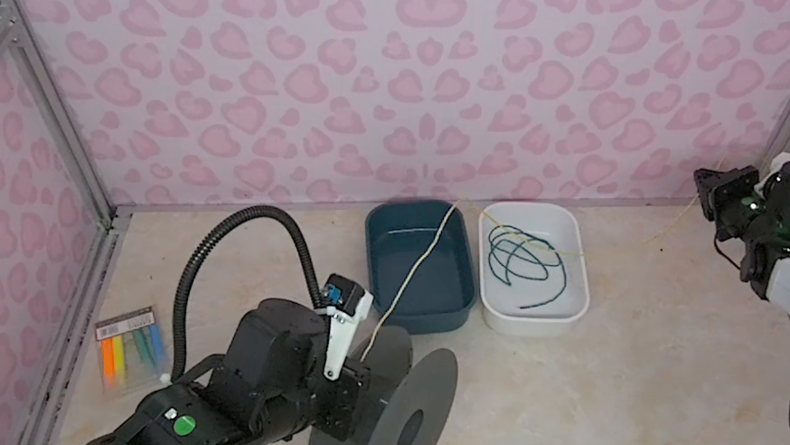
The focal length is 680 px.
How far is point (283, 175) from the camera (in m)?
1.217
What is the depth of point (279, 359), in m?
0.534
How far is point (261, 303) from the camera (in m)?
0.548
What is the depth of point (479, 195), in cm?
125.7
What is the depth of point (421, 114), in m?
1.121
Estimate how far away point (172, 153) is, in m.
1.174
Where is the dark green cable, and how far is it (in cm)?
(560, 258), 115.0 cm
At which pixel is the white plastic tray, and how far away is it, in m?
(533, 273), 1.120 m
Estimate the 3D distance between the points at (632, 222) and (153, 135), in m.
0.857
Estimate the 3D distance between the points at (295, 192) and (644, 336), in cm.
65.4
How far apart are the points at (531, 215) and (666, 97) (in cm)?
28.7
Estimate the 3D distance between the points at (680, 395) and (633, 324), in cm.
13.5
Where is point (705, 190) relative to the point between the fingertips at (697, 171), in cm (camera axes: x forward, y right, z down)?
-8.8, -2.8, 3.8
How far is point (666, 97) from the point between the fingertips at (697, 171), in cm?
16.7
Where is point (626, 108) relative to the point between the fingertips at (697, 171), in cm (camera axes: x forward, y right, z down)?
11.4, -6.5, -11.9
